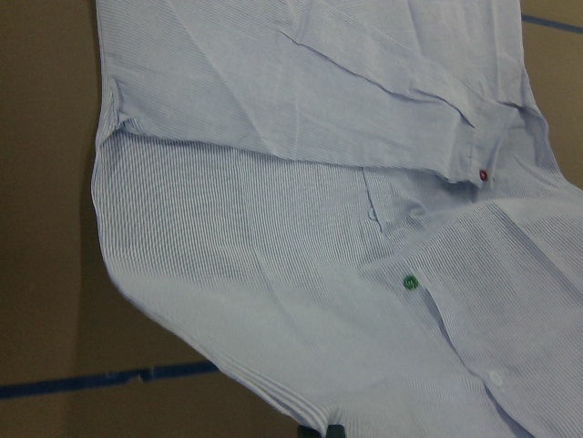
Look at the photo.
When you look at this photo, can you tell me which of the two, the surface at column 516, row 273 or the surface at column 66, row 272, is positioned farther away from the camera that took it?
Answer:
the surface at column 516, row 273
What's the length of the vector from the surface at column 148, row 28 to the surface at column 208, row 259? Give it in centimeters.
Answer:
about 20.5cm
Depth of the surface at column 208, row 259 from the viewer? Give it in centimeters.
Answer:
about 34.4cm
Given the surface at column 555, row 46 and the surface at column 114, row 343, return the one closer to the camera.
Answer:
the surface at column 114, row 343
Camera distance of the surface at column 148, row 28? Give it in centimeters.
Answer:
about 36.3cm
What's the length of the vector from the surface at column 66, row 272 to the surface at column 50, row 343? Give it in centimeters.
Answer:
about 5.4cm
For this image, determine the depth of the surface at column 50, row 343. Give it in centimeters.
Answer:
about 32.0cm
